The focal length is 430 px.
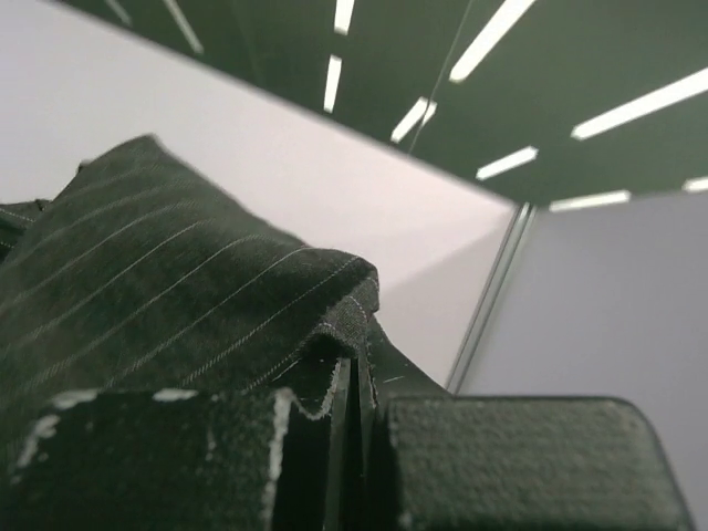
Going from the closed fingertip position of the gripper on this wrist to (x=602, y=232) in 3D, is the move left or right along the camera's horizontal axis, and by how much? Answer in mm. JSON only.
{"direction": "right", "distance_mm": 353}

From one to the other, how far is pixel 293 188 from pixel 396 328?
324 mm

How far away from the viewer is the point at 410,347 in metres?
0.825

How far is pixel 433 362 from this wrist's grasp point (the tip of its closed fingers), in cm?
71.5

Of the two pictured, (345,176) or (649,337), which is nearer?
(649,337)

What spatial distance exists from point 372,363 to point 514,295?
718 millimetres

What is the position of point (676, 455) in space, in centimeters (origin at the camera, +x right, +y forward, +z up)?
(28.1, 37.4, -17.0)

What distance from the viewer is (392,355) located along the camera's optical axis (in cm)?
10.2

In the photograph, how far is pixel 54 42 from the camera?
0.785m

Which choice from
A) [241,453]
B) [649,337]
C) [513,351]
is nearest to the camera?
[241,453]

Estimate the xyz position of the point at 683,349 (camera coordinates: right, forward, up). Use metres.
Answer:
(0.315, 0.411, -0.084)

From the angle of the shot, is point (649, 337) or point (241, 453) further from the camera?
point (649, 337)

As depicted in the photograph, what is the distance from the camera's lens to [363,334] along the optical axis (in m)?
0.118

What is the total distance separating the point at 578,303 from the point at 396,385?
607mm

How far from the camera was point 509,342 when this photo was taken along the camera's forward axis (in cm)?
72.3

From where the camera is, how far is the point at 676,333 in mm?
427

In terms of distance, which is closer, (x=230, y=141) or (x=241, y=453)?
(x=241, y=453)

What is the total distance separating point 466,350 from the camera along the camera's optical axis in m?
0.814

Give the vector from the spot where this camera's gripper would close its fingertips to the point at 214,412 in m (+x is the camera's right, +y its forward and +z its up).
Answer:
(-0.010, -0.115, 0.005)

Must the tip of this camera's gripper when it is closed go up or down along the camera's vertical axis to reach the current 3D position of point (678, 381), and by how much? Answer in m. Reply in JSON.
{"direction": "down", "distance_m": 0.095}

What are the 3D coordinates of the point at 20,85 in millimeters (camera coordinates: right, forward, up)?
(-604, 784, 316)

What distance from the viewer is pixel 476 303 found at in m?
0.827

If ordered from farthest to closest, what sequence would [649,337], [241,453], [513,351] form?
[513,351]
[649,337]
[241,453]

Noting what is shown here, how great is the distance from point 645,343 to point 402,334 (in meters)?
0.429

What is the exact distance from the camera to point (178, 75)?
0.795 m

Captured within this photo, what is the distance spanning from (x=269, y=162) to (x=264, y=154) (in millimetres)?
16

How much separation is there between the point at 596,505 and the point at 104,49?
3.217 ft
